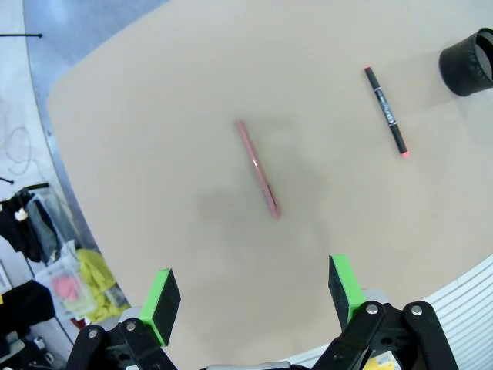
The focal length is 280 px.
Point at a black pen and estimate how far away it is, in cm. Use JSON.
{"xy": [386, 112], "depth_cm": 34.5}
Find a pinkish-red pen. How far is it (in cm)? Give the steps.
Position in the image: (257, 167)
Edge pixels: (238, 121), (278, 218)
Apparent span = sqrt((278 - 238)^2 + (218 - 121)^2) = 105 px
True span: about 14.4 cm
Depth = focal length * true span / apparent span = 280 * 14.4 / 105 = 38.4 cm
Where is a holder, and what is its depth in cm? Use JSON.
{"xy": [468, 62], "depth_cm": 25.8}
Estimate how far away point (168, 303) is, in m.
0.12
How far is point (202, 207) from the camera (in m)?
0.40
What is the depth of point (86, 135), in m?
0.40
